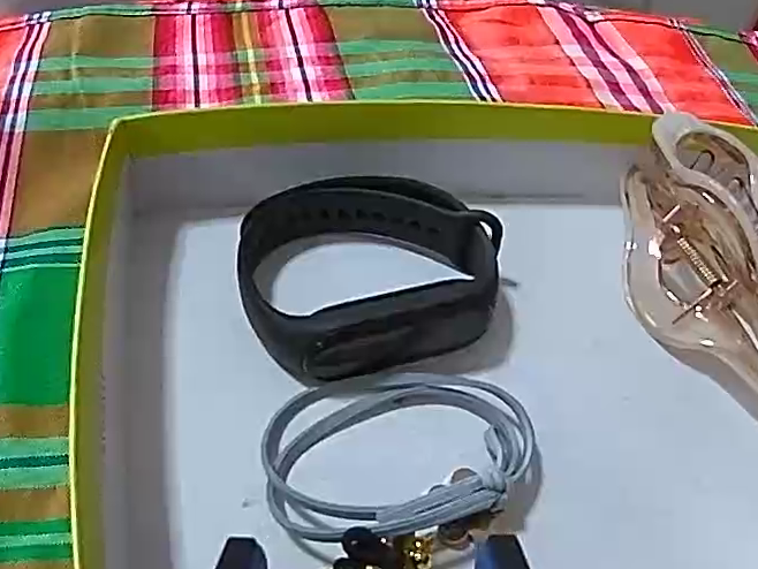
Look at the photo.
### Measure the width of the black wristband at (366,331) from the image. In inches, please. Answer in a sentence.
From the image, the width of the black wristband at (366,331) is estimated at 2.6 in.

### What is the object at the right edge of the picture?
It is a translucent, pale-coloured hair claw clip with a metal spring.

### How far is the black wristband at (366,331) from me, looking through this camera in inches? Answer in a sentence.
From the viewpoint of this photo, the black wristband at (366,331) is 6.1 in away.

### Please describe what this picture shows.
The picture shows a shallow white box with a yellow-green rim, resting on a colourful plaid cloth and holding a black wristband, a grey looped cord with small ornaments, and a translucent hair clip.

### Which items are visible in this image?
A black wristband, a grey looped cord with ornaments, a translucent hair clip, a shallow box, a plaid cloth and the dark tips of a gripper are visible.

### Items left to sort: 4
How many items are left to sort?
4 items

